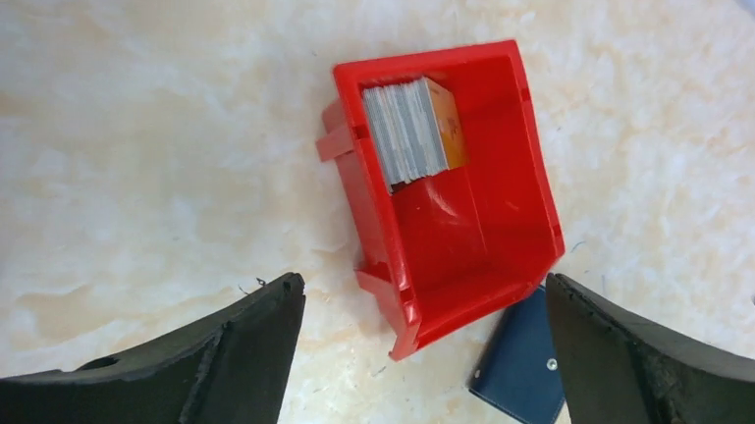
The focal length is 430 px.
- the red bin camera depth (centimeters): 33.4
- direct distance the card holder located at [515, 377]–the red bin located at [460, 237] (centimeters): 12.0
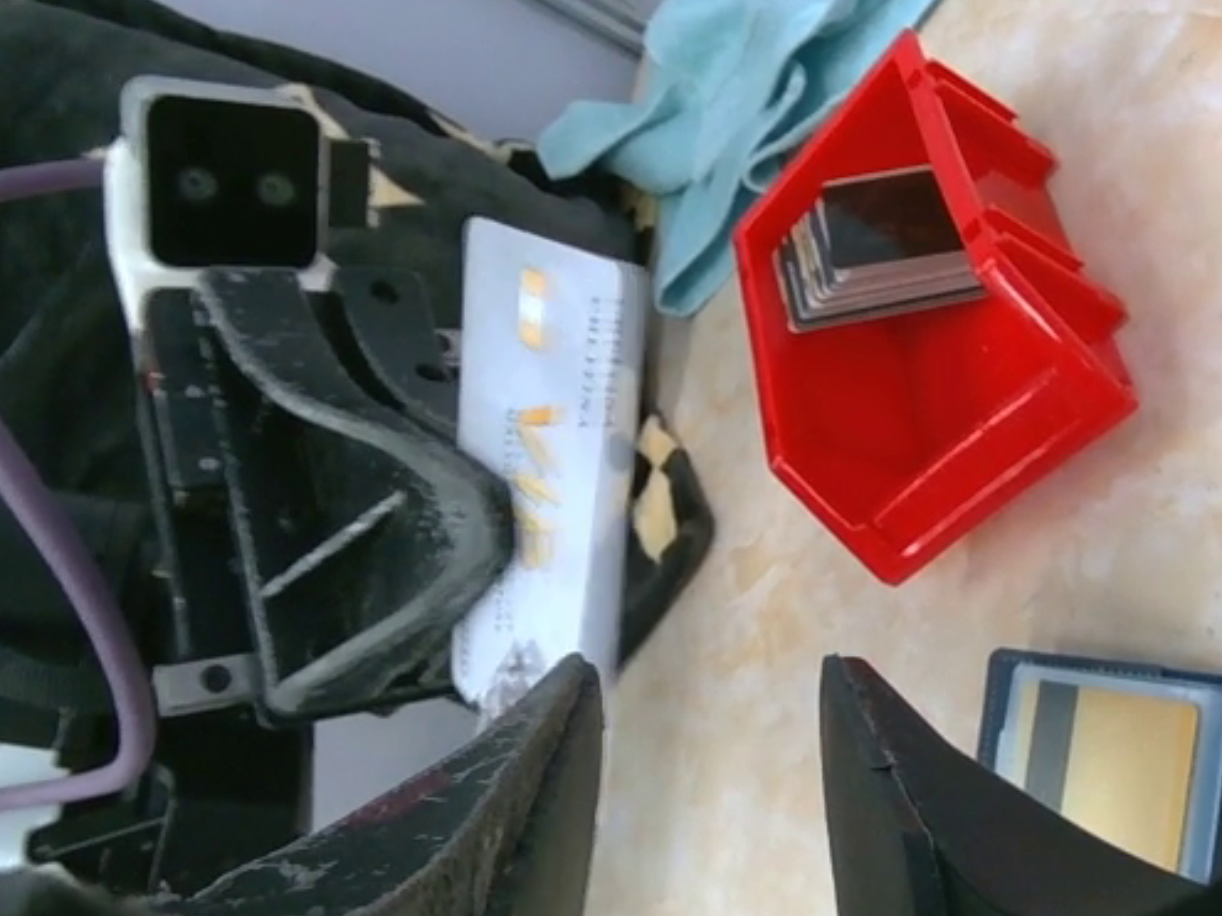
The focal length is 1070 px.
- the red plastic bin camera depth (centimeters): 46.3
